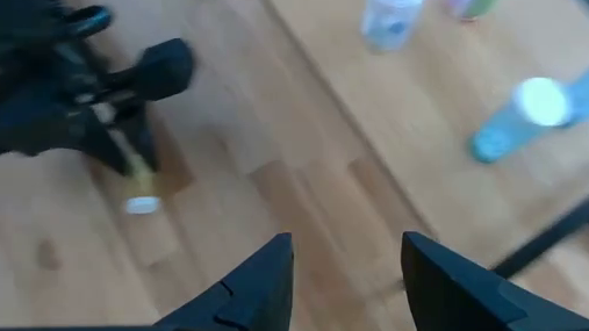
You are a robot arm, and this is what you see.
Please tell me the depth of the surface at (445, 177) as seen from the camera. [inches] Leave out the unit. 9.0
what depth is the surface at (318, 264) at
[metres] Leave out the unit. 0.353
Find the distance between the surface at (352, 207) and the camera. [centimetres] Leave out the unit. 37.0
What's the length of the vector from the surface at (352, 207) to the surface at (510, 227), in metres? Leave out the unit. 0.169
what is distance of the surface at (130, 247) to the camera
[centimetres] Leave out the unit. 36.0
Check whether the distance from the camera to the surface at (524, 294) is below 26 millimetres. No.
